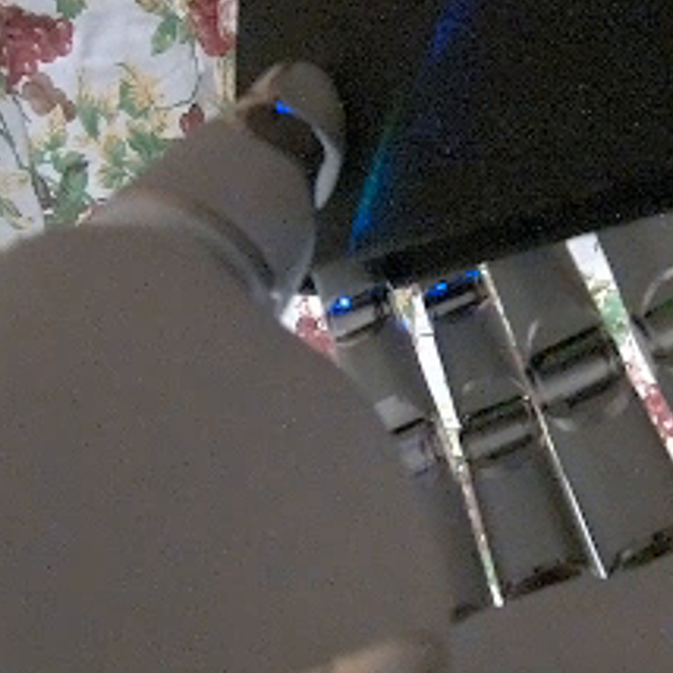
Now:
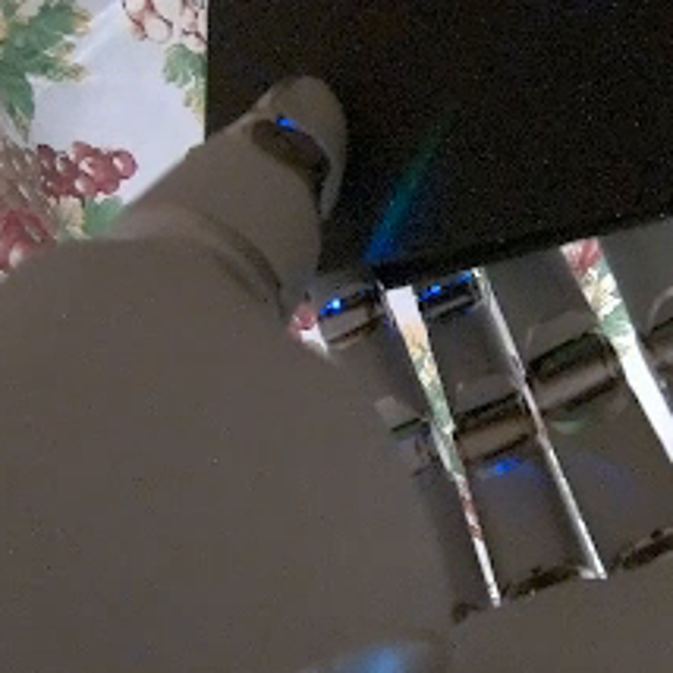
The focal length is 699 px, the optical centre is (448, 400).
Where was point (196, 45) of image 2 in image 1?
hidden
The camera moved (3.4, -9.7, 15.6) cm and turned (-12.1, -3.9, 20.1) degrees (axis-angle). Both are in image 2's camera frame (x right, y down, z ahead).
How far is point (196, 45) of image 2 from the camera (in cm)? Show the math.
In image 1: hidden, so can't triangulate
Depth by eye ~ 45.6 cm
